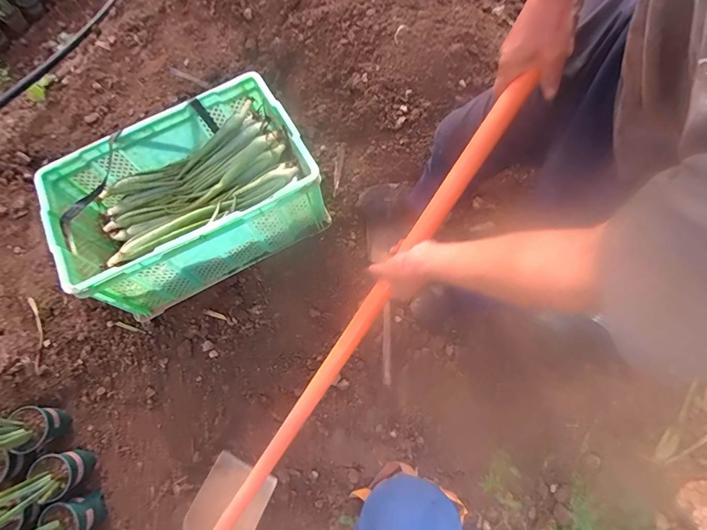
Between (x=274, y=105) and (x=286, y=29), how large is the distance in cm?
55.3

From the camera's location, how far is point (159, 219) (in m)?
1.130

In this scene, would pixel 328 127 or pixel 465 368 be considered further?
pixel 328 127

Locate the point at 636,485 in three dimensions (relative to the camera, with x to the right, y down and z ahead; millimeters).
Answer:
(786, 611, 1078)

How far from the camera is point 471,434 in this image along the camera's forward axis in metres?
1.160

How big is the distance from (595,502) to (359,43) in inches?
60.36

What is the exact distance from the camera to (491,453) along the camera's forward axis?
3.749ft

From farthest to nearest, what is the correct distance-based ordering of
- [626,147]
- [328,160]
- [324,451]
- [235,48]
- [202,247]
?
[235,48] → [328,160] → [324,451] → [202,247] → [626,147]

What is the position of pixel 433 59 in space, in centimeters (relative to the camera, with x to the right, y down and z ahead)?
(23.3, -60.2, 113.6)

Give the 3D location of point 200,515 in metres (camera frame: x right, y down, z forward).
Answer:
(-0.363, 0.594, 0.921)

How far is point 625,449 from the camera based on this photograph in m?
1.122

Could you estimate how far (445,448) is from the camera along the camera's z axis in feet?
3.771

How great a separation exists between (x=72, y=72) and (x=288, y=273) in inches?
47.20

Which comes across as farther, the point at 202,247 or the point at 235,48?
the point at 235,48

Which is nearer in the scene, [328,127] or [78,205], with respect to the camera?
[78,205]

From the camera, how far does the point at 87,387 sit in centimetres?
120.8

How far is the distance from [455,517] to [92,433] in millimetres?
1080

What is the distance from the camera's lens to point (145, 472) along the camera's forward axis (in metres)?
1.154

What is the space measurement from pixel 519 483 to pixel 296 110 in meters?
1.382

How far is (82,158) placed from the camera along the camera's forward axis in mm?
1054

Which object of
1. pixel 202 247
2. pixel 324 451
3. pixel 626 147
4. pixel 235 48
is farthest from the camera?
pixel 235 48

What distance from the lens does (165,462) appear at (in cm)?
115.5

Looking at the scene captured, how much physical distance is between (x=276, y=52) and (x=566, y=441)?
1.589 m
